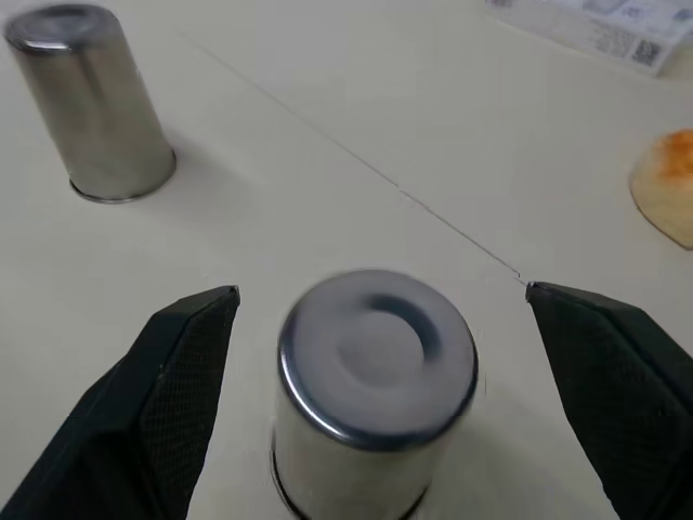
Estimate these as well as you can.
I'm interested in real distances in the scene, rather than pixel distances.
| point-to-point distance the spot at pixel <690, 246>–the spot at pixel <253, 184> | 10.4 inches |
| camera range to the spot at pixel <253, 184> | 10.1 inches |
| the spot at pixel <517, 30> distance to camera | 17.4 inches |
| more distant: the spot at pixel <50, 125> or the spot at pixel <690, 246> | the spot at pixel <690, 246> |
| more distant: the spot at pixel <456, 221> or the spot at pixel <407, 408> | the spot at pixel <456, 221> |
